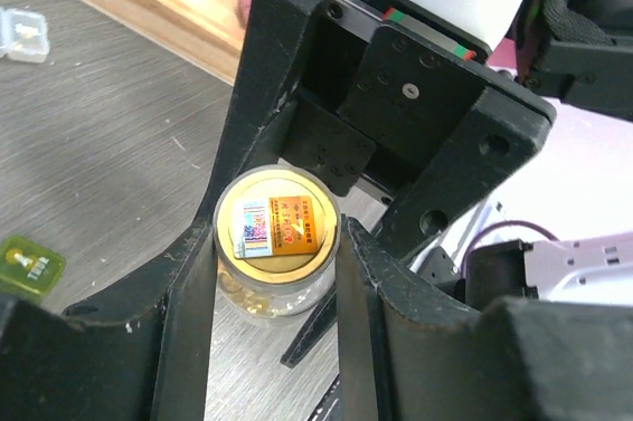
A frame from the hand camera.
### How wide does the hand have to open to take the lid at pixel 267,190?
Looks like 3.7 centimeters.

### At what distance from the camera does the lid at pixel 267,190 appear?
Roughly 13.7 centimeters from the viewpoint.

